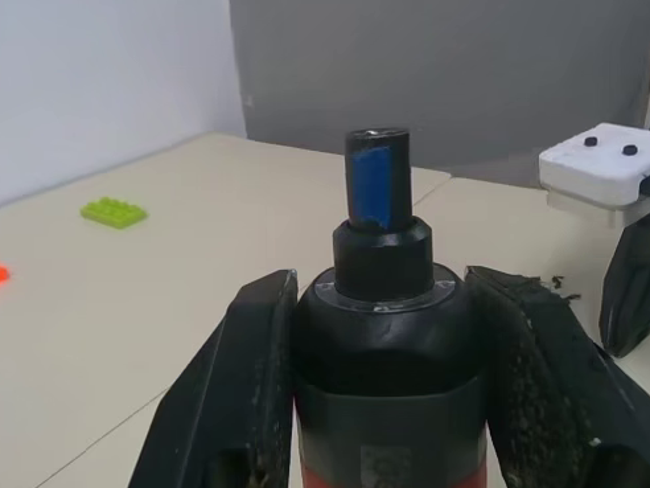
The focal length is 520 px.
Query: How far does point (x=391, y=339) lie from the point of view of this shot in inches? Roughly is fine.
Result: 3 inches
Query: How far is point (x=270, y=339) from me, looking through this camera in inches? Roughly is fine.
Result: 3 inches
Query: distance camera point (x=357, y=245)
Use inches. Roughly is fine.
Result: 3 inches
